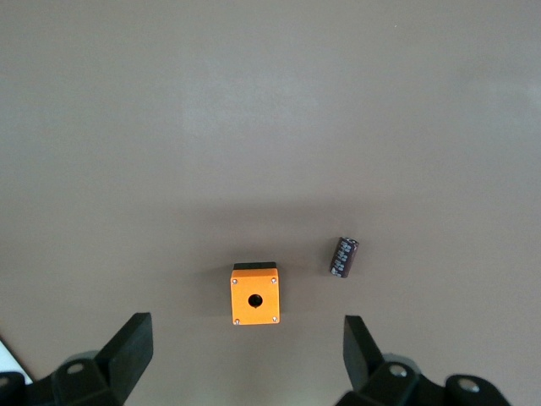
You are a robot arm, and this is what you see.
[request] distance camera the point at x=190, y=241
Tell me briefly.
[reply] Its depth is about 53.7 cm.
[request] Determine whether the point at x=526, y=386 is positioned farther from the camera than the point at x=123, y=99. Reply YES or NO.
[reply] YES
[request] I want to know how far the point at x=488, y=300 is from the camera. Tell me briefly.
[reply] Depth: 57.1 cm.
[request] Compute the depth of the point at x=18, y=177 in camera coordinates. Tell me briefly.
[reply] 51.1 cm or so.
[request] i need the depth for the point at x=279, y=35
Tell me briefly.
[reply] 48.6 cm, roughly.
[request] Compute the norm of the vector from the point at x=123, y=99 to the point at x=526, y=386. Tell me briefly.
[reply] They're about 86.4 cm apart.
